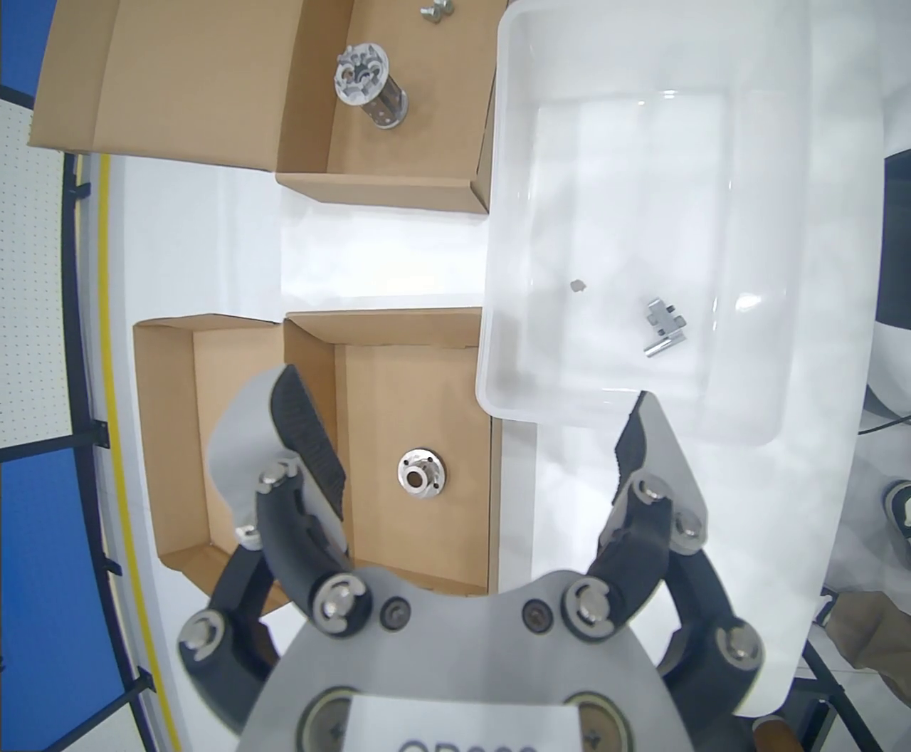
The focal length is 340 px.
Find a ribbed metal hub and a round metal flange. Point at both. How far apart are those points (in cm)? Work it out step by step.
Ribbed metal hub: pixel (368, 90), depth ≈ 29.5 cm
Round metal flange: pixel (421, 473), depth ≈ 35.7 cm
Difference across the image ≈ 36.1 cm
Depth difference = 35.7 - 29.5 = 6.2 cm
Total distance = √(difference across the image² + depth difference²) = √(36.1² + 6.2²) = 36.6 cm
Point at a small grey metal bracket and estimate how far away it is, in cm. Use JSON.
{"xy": [665, 329], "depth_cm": 28.7}
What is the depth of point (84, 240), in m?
1.33
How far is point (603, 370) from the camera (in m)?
0.31
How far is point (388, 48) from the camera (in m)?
0.34
